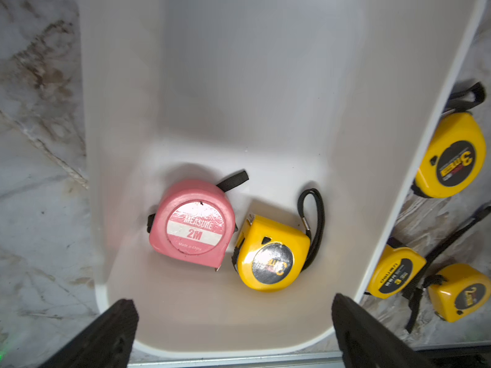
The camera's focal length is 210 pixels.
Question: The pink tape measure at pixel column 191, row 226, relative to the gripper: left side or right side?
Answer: Left.

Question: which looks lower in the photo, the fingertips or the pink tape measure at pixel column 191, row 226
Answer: The fingertips.

